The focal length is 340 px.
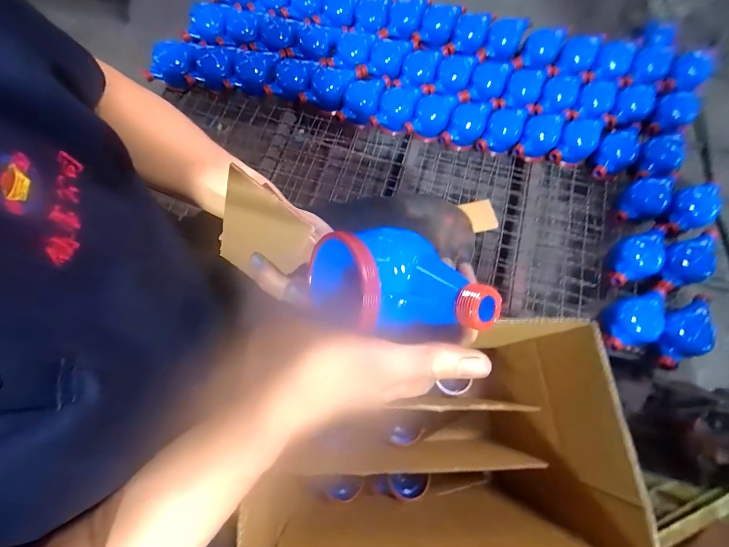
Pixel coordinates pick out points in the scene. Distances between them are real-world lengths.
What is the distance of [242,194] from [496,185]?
2.252 ft

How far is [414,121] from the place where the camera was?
78.8 centimetres

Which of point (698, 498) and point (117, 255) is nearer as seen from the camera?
point (117, 255)

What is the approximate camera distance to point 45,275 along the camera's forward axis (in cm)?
18.5

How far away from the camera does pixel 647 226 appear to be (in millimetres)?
700

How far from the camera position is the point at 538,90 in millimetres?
785

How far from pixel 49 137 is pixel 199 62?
75.2cm

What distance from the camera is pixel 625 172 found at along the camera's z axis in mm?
732

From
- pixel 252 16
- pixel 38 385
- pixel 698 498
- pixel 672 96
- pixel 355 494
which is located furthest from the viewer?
pixel 252 16

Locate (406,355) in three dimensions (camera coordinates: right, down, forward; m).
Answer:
(0.025, 0.048, 0.201)

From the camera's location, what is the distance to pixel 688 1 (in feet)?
3.29

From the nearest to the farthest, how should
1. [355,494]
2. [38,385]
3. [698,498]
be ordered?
1. [38,385]
2. [698,498]
3. [355,494]

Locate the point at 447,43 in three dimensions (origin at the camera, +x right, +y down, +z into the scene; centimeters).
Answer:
(20.5, -56.8, 85.2)

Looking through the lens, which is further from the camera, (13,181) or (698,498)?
(698,498)

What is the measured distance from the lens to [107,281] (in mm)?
228

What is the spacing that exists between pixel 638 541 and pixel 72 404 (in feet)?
1.68

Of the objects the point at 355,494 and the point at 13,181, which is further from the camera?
the point at 355,494

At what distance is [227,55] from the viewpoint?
2.632 feet

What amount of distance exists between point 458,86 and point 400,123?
16.0 cm

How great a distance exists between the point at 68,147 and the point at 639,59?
1.05 metres

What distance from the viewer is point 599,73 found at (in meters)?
0.80

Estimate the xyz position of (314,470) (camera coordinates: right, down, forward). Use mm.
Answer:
(-71, 280, 490)

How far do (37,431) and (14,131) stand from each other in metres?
0.15
